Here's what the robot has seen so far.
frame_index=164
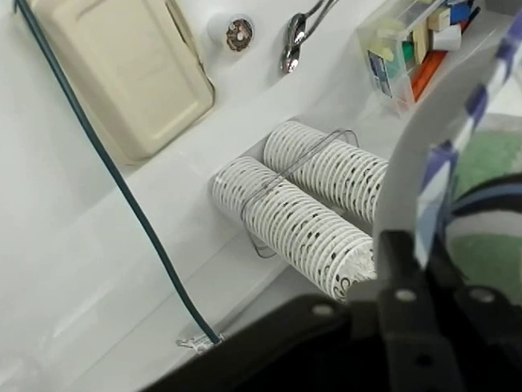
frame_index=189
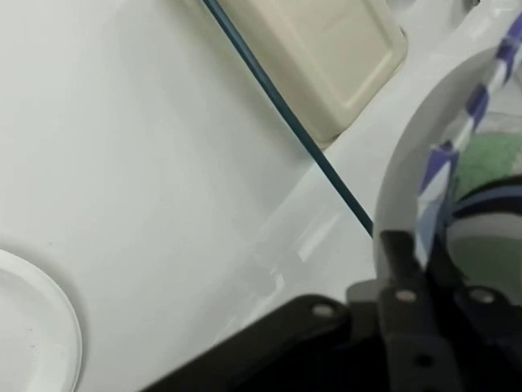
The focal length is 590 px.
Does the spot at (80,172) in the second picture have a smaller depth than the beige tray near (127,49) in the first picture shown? Yes
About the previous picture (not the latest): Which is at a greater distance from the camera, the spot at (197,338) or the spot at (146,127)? spot at (197,338)
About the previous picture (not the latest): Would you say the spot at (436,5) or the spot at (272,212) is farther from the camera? spot at (436,5)
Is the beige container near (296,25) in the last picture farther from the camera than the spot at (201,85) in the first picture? No
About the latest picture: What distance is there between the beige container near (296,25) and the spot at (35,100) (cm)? 20.7
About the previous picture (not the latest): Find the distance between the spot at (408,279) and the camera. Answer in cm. 13.4
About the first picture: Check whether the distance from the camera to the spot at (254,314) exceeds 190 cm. No
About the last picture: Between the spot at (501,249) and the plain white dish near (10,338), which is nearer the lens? spot at (501,249)
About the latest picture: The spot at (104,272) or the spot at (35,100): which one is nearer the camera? spot at (35,100)
